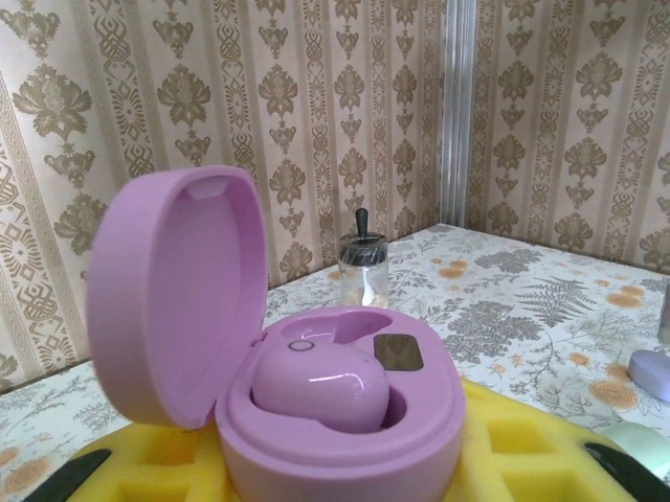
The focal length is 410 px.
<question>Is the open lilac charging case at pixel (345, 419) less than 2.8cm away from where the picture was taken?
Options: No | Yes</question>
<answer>No</answer>
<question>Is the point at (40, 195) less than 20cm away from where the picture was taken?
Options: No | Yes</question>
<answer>No</answer>
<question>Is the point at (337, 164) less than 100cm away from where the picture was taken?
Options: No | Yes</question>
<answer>Yes</answer>
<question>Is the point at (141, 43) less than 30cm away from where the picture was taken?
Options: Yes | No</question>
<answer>No</answer>
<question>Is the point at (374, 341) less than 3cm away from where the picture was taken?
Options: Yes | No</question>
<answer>No</answer>
